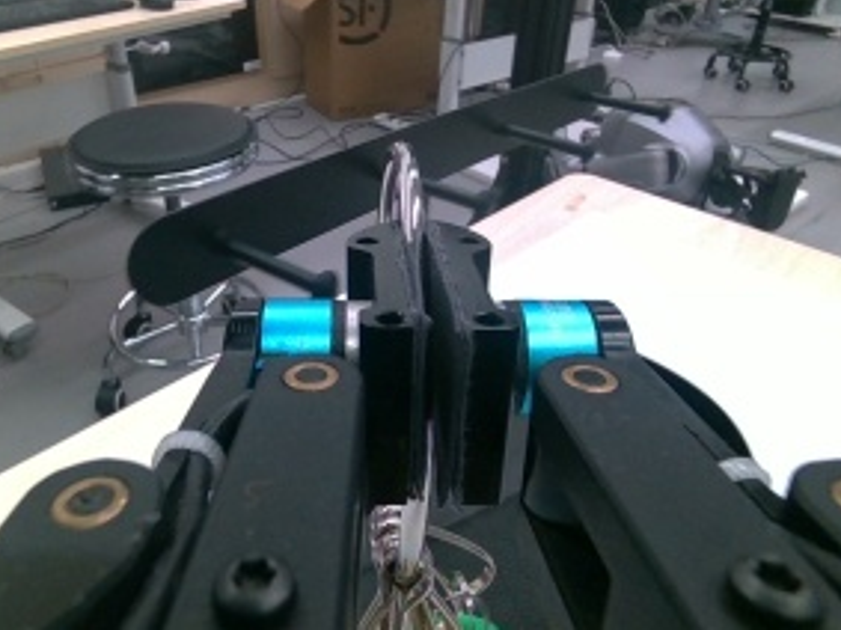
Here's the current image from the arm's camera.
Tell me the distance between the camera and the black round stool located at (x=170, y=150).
40.2 in

